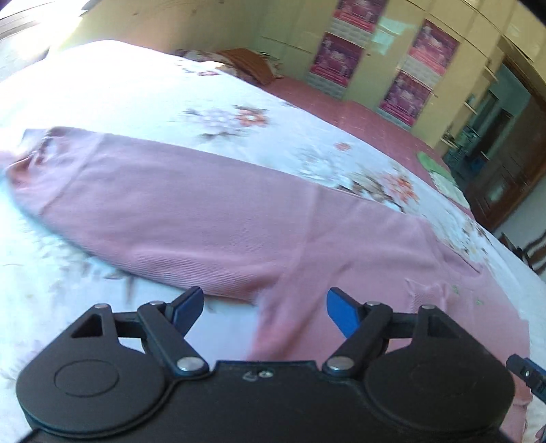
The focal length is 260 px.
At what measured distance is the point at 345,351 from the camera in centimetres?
6.5

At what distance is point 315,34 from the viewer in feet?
5.856

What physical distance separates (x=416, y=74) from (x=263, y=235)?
2487 mm

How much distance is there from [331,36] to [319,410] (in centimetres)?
256.1

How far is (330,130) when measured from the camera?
45.5cm

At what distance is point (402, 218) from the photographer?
33.1cm

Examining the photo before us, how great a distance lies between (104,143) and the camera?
0.251 meters

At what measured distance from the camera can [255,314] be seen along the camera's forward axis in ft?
0.631

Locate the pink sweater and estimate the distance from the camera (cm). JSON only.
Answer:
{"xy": [205, 218], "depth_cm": 23.4}

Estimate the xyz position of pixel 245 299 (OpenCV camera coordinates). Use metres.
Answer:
(-0.016, 0.053, 0.195)

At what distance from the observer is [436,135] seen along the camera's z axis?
2.023 metres

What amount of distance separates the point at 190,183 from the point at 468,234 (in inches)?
20.37

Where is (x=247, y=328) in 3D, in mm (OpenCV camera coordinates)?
(-15, 74, 183)

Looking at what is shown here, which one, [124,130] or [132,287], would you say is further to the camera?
[124,130]

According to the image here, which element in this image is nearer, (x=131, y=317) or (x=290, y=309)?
(x=131, y=317)

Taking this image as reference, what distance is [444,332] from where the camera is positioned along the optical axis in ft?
0.236

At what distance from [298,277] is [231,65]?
136.4 centimetres
